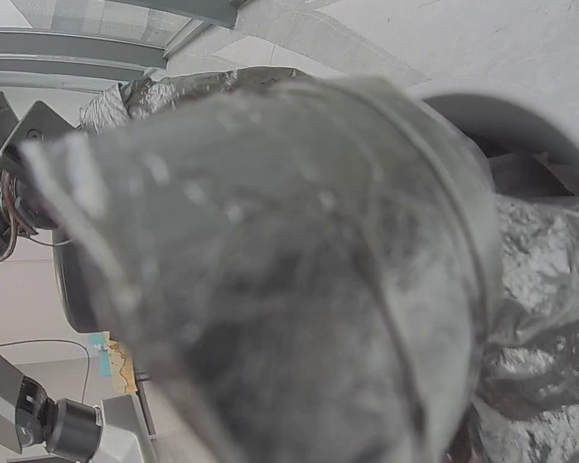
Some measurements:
How far off is the surface at (422, 4) from whoever took this picture? Round it.
=> Roughly 39 cm
Of the two, the surface at (340, 40) and the surface at (534, 53), which one is farther back?
=> The surface at (340, 40)
Compared with the surface at (557, 41), is the surface at (127, 461) closer to the camera? Yes or no?
=> No
Compare the depth of the surface at (276, 0) and the surface at (442, 72). Which is farther?
=> The surface at (276, 0)
